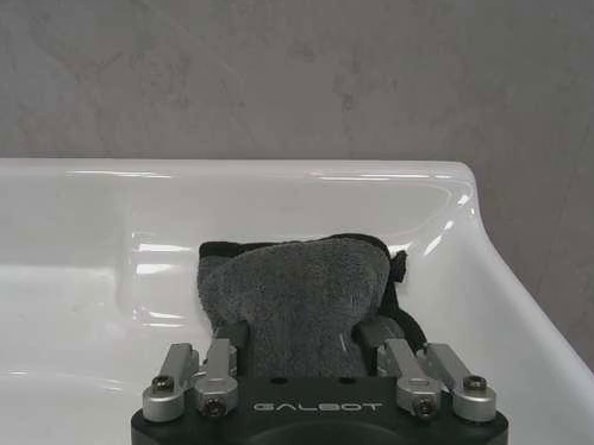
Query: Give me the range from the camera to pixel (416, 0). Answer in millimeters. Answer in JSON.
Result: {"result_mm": 246}
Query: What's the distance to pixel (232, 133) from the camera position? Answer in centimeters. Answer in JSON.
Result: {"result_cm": 27.7}
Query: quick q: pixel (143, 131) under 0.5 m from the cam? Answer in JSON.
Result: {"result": true}
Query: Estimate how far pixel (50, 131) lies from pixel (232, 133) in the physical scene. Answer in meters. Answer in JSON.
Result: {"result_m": 0.110}
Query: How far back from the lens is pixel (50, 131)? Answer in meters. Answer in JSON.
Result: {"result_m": 0.275}
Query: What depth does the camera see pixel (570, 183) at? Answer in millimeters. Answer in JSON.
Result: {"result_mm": 311}
